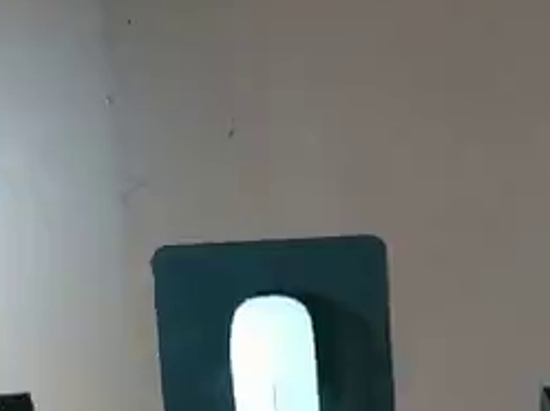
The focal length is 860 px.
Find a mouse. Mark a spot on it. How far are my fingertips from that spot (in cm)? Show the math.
Where the fingertips would meet: pixel (296, 394), depth ~ 15.6 cm
Mouse: pixel (277, 376), depth ~ 58.0 cm
Forward = object depth - fingertip depth = 58.0 - 15.6 = 42.4 cm
Right of the fingertips ~ -3.6 cm
Down from the fingertips ~ 13.7 cm
Distance = sqrt(forward**2 + right**2 + down**2) = sqrt(42.4**2 + (-3.6)**2 + 13.7**2) = 44.7 cm
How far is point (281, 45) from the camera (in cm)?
58.3
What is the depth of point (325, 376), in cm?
60.4
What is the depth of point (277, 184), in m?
0.592
